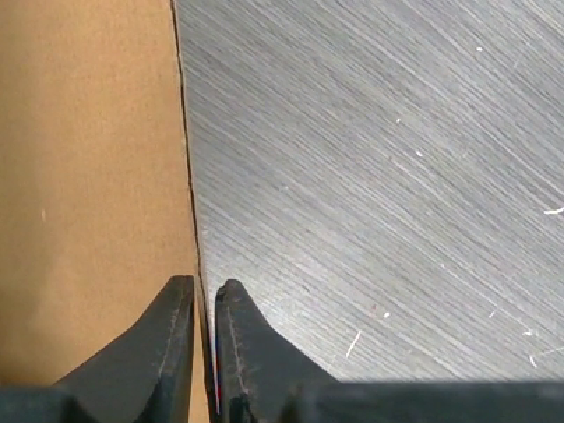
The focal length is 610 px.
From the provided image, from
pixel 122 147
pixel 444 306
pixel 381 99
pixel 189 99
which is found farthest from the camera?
pixel 444 306

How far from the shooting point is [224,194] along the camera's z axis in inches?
12.60

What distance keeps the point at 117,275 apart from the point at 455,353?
229 millimetres

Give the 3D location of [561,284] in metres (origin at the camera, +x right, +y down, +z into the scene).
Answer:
(0.161, 0.042, 0.368)

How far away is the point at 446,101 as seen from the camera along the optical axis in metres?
0.338

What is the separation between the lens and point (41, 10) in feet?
0.670

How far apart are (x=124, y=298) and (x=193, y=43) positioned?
154 millimetres

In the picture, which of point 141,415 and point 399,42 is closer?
point 141,415

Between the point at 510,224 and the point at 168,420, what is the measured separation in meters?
0.306

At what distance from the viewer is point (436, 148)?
341mm

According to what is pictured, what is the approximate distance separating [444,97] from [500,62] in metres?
0.036

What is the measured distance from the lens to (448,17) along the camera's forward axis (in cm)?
33.2

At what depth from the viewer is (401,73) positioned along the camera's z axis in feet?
1.086

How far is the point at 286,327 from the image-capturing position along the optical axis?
0.338m

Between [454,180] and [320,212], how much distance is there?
0.077 metres

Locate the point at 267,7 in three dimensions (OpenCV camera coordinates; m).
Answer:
(-0.008, -0.105, 0.312)

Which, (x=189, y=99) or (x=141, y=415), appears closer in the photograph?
(x=141, y=415)

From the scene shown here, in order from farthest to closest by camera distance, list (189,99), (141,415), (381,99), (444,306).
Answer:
(444,306) → (381,99) → (189,99) → (141,415)

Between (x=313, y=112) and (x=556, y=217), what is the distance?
0.154 meters

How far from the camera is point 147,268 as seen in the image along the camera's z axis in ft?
0.629

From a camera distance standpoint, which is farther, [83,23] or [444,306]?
[444,306]

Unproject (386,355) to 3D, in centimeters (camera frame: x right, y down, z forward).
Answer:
(5.8, 8.2, 35.2)

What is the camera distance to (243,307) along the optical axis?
4.63 inches
